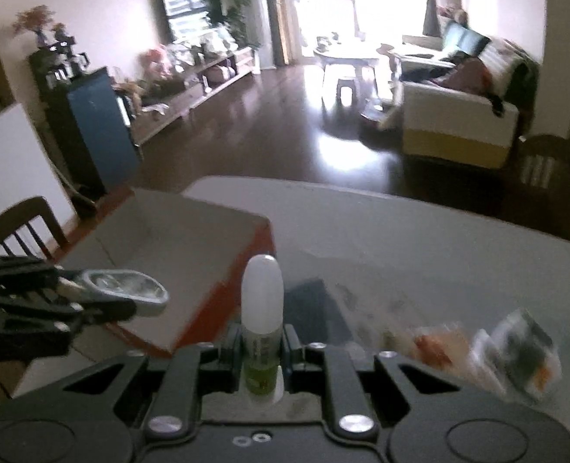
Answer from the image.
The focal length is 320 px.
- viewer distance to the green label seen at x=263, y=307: 0.10 meters
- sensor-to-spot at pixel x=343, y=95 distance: 3.26 meters
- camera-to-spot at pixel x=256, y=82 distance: 3.88 meters
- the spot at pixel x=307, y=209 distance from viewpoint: 0.59 meters
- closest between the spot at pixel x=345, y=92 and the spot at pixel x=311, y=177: the spot at pixel x=311, y=177
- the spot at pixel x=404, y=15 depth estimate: 3.48 meters
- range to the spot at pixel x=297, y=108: 3.03 meters
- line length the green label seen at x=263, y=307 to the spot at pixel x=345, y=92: 3.61 meters
